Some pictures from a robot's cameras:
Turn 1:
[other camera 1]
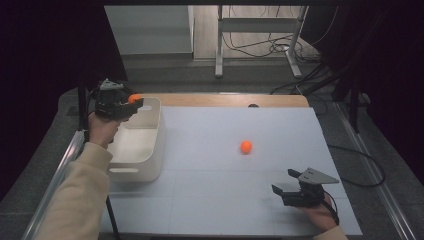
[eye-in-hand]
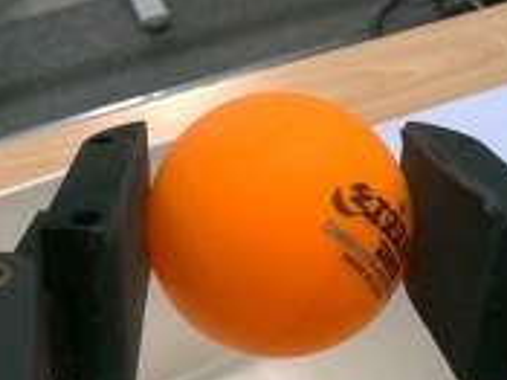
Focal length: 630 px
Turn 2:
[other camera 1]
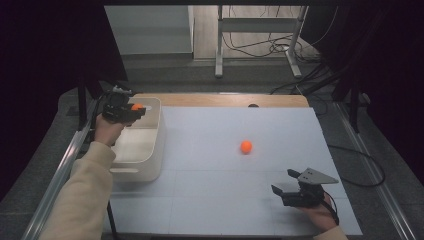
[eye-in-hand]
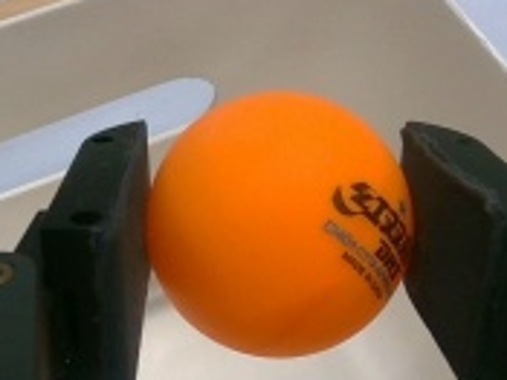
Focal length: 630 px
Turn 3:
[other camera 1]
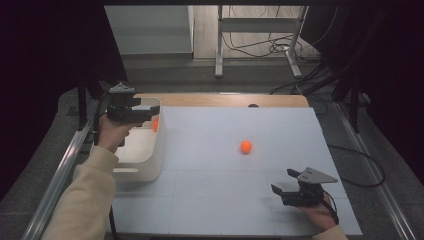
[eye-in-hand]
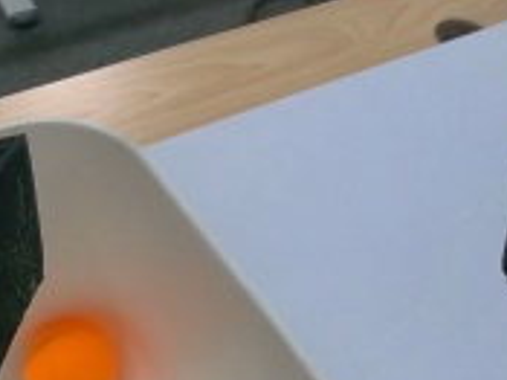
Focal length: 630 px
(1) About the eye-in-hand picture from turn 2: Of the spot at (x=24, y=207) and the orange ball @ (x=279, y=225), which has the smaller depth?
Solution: orange ball @ (x=279, y=225)
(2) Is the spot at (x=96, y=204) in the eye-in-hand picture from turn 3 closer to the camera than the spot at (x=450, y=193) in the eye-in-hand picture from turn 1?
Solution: Nope.
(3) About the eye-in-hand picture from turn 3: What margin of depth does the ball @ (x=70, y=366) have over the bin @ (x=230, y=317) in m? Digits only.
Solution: 0.082
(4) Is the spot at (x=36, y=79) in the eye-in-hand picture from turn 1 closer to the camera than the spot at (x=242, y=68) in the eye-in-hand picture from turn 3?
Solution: Nope.
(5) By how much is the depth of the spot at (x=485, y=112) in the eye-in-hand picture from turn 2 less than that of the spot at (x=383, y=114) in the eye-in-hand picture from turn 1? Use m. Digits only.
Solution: 0.318
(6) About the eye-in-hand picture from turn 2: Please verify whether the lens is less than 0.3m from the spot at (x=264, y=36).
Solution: Yep.
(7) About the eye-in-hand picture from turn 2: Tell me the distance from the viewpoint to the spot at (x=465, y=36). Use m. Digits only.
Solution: 0.143
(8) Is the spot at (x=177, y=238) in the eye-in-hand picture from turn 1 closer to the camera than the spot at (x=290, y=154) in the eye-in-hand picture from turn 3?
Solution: Yep.
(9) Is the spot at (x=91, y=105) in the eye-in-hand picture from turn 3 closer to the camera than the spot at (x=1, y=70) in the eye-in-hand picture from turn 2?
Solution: Nope.
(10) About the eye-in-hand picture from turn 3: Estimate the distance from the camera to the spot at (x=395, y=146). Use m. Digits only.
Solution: 0.413
